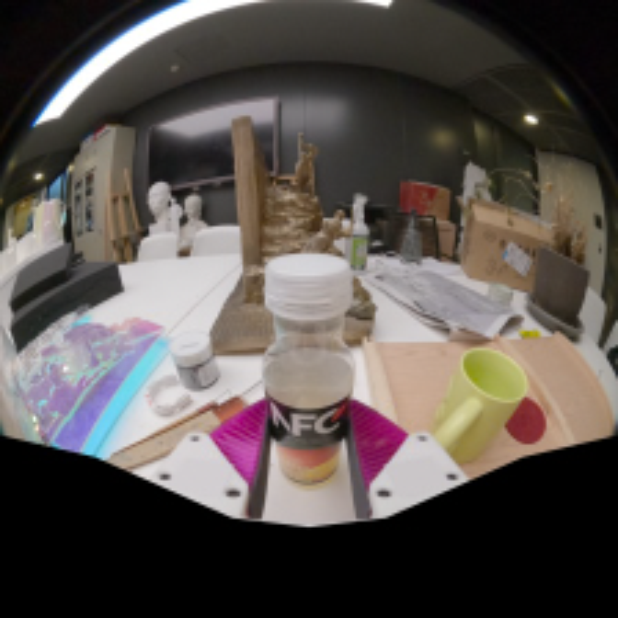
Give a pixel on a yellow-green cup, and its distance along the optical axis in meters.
(492, 404), 0.131 meters
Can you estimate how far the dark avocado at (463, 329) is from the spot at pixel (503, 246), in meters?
I don't see the dark avocado anywhere in the frame.
